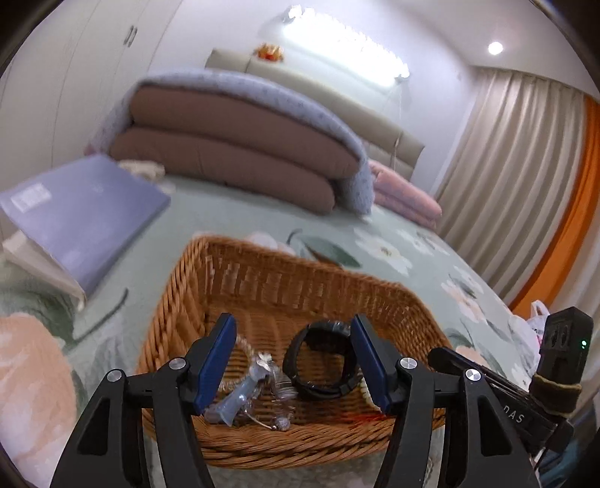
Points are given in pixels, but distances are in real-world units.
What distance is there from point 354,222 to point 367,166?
0.182m

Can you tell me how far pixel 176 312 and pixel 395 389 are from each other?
0.423ft

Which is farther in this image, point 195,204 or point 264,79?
point 264,79

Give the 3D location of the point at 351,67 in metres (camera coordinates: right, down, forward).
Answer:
(0.458, -1.534, 1.369)

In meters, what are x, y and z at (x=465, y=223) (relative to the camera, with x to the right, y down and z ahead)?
(1.510, -0.299, 1.632)

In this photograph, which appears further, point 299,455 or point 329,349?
point 329,349

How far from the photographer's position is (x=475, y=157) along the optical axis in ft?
5.030

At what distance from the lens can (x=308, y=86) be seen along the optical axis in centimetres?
129.0

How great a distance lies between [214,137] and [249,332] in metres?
0.462

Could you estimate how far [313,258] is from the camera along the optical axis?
15.86 inches

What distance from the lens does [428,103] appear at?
158.1cm

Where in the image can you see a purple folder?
[82,222]

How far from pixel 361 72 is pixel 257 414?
2142mm

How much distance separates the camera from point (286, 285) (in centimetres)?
24.2

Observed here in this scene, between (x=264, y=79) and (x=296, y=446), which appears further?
(x=264, y=79)

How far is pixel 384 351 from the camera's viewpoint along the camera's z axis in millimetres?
83

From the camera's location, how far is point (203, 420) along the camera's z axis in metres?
0.119

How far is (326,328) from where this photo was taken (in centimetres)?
17.5

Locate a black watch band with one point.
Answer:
[323, 365]
